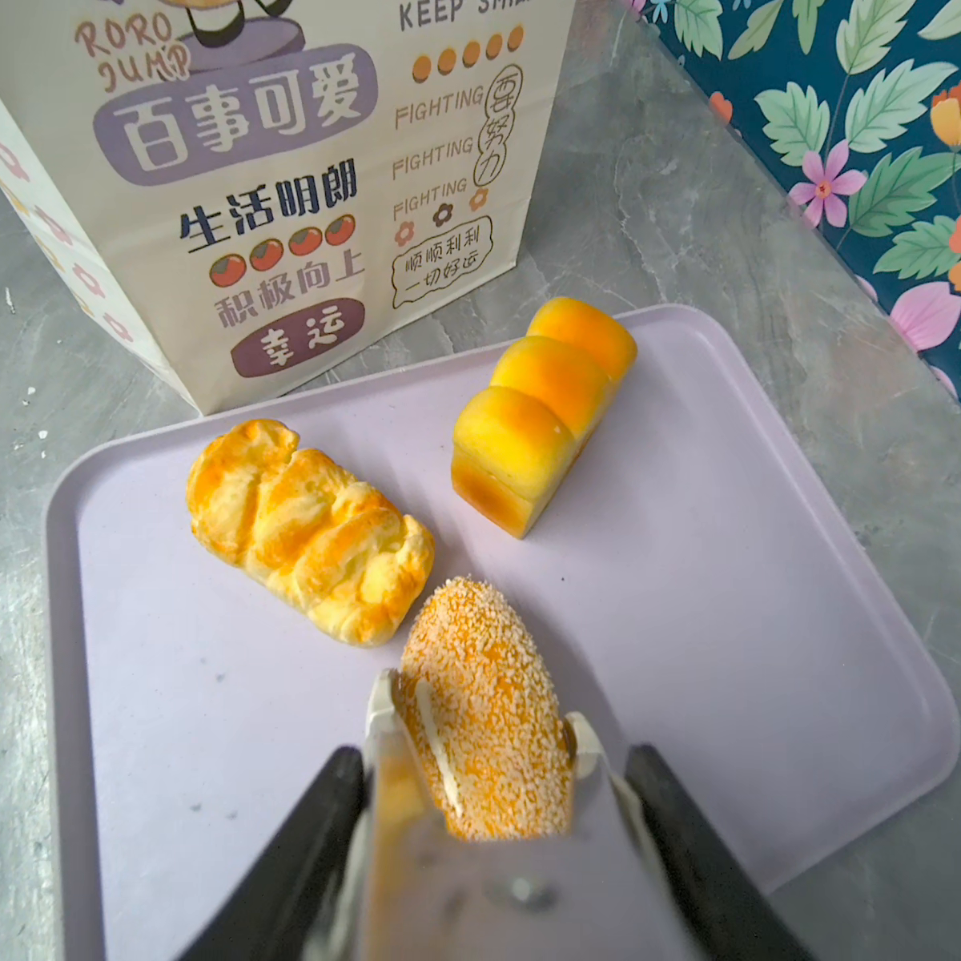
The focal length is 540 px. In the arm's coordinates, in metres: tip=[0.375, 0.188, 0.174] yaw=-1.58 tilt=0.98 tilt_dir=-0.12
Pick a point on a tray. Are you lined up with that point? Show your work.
Tray: at (725, 625)
Where the gripper would land if lowered vertically: (421, 785)
Error right in the picture ~ 0.151 m
Error up in the picture ~ 0.069 m
Picture right, in the arm's axes = (cos(yaw), sin(yaw)) = (cos(-1.58), sin(-1.58)) = (-0.009, -1.000)
Picture up, in the arm's axes = (-sin(yaw), cos(yaw)) = (1.000, -0.009)
Move = error right * picture right + error up * picture up = 0.151 * (-0.009, -1.000) + 0.069 * (1.000, -0.009) = (0.068, -0.152) m
Target = tip + move = (0.375, 0.188) + (0.068, -0.152) = (0.443, 0.036) m
Distance to move = sqrt(0.068**2 + (-0.152)**2) = 0.167 m
Lined up (within 0.02 m)? 0.167 >= 0.02, so no
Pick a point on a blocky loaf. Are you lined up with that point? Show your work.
Blocky loaf: at (542, 408)
Where the gripper would land if lowered vertically: (421, 785)
Error right in the picture ~ 0.039 m
Error up in the picture ~ 0.133 m
Picture right, in the arm's axes = (cos(yaw), sin(yaw)) = (cos(-1.58), sin(-1.58)) = (-0.009, -1.000)
Picture up, in the arm's axes = (-sin(yaw), cos(yaw)) = (1.000, -0.009)
Move = error right * picture right + error up * picture up = 0.039 * (-0.009, -1.000) + 0.133 * (1.000, -0.009) = (0.133, -0.040) m
Target = tip + move = (0.375, 0.188) + (0.133, -0.040) = (0.508, 0.148) m
Distance to move = sqrt(0.133**2 + (-0.040)**2) = 0.139 m
Lined up (within 0.02 m)? 0.139 >= 0.02, so no
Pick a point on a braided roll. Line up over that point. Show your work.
Braided roll: at (309, 532)
Where the gripper would land if lowered vertically: (421, 785)
Error right in the picture ~ -0.056 m
Error up in the picture ~ 0.086 m
Picture right, in the arm's axes = (cos(yaw), sin(yaw)) = (cos(-1.58), sin(-1.58)) = (-0.009, -1.000)
Picture up, in the arm's axes = (-sin(yaw), cos(yaw)) = (1.000, -0.009)
Move = error right * picture right + error up * picture up = -0.056 * (-0.009, -1.000) + 0.086 * (1.000, -0.009) = (0.087, 0.055) m
Target = tip + move = (0.375, 0.188) + (0.087, 0.055) = (0.462, 0.243) m
Distance to move = sqrt(0.087**2 + 0.055**2) = 0.103 m
Lined up to begin with (within 0.02 m)? 0.103 >= 0.02, so no
